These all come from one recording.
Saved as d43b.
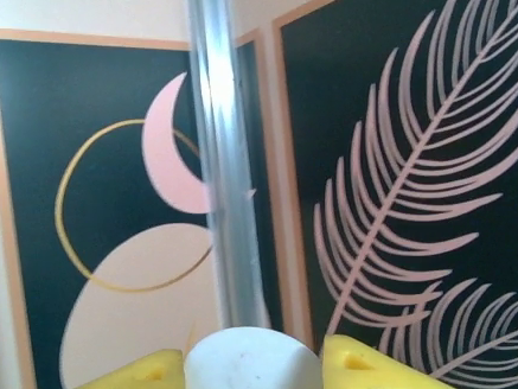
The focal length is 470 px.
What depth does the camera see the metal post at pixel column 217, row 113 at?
0.534 m.
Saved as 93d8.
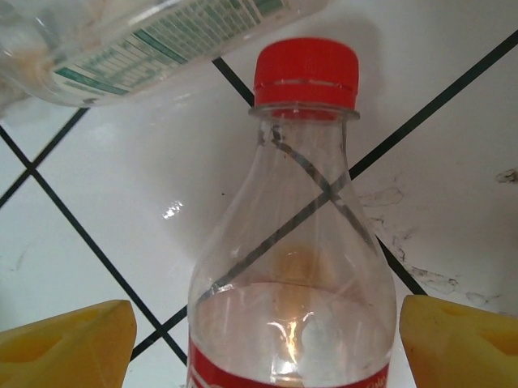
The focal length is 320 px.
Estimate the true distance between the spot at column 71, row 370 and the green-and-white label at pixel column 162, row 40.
0.087 m.
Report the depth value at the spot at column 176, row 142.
0.138 m.
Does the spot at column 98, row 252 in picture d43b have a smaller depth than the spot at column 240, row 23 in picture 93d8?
Nope.
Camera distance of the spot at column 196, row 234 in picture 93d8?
0.140 m.
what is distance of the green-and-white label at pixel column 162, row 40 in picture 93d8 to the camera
0.094 m.
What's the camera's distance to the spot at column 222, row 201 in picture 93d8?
0.136 m.
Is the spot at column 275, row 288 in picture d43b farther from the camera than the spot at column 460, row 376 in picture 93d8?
Yep.
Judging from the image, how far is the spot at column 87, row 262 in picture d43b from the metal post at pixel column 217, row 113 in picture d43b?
0.216 m.
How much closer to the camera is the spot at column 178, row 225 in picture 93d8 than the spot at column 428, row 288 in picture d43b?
0.238 m.
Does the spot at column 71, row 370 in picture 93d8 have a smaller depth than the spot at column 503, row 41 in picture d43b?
Yep.
